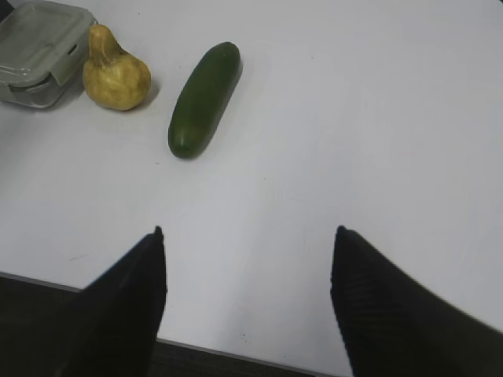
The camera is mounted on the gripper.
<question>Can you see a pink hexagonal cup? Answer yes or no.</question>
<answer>No</answer>
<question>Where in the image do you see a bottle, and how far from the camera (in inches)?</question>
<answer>I can't tell, because I don't see any bottle.</answer>
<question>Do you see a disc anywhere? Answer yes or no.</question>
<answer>No</answer>
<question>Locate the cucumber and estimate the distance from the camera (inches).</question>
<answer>(203, 99), 16.4 inches</answer>
